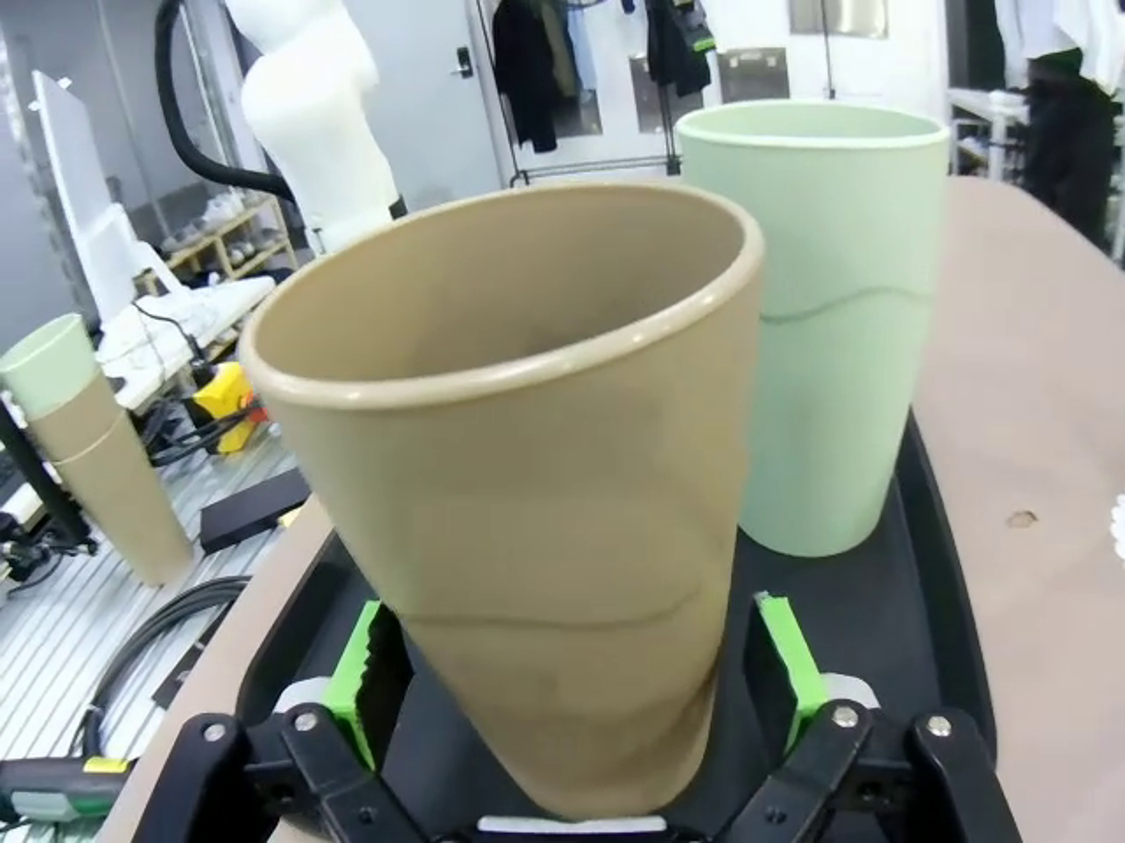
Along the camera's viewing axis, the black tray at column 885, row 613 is 204 mm out.
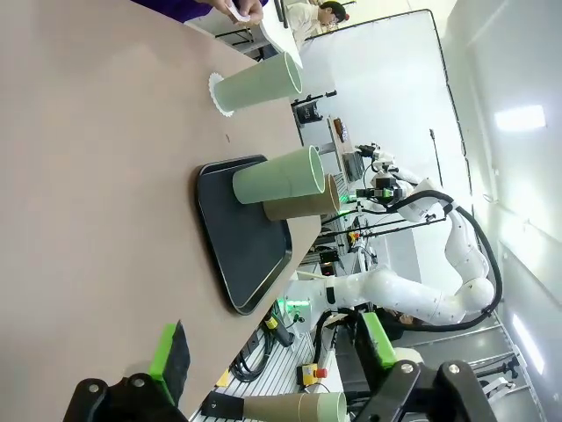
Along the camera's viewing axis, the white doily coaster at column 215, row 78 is 606 mm out.
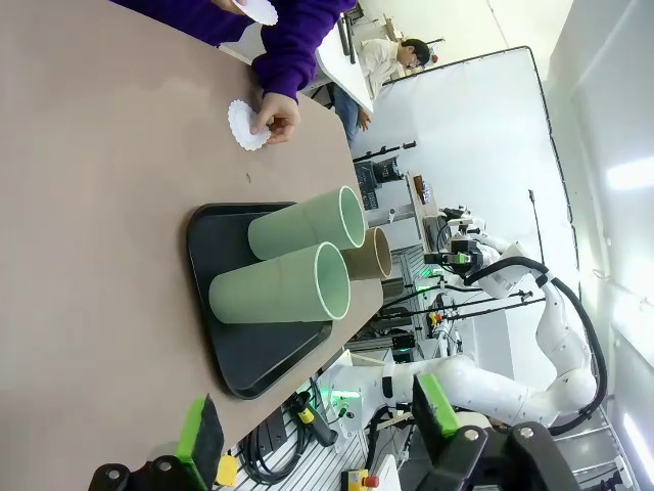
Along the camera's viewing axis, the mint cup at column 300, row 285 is 374 mm out.
